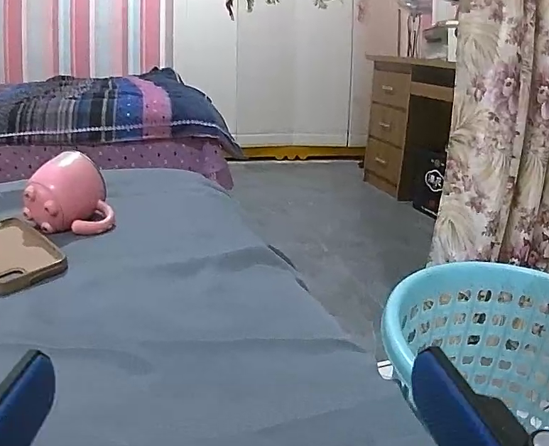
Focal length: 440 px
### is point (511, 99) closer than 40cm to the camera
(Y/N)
N

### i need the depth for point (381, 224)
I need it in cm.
Maybe 190.8cm.

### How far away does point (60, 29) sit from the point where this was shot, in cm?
It's roughly 269.3cm from the lens.

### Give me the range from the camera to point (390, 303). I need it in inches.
Roughly 12.2in.

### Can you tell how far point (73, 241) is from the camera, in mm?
About 399mm from the camera.

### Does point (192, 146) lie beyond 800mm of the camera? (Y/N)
Y

